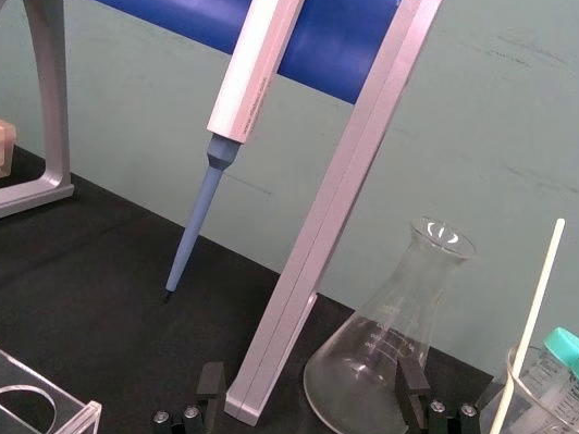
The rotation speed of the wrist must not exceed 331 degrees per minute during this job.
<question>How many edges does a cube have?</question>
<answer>A cube has twelve edges.</answer>
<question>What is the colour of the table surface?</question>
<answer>Black.</answer>
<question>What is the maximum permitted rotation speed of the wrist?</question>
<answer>331 degrees per minute.</answer>
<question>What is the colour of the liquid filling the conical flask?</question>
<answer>None; the flask appears empty.</answer>
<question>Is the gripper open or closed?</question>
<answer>The gripper is open.</answer>
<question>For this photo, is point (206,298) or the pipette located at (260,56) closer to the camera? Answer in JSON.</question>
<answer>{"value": "pipette located at (260,56)"}</answer>
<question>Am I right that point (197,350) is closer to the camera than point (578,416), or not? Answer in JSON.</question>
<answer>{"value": false}</answer>
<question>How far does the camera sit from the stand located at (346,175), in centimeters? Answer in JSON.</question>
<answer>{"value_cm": 24.6}</answer>
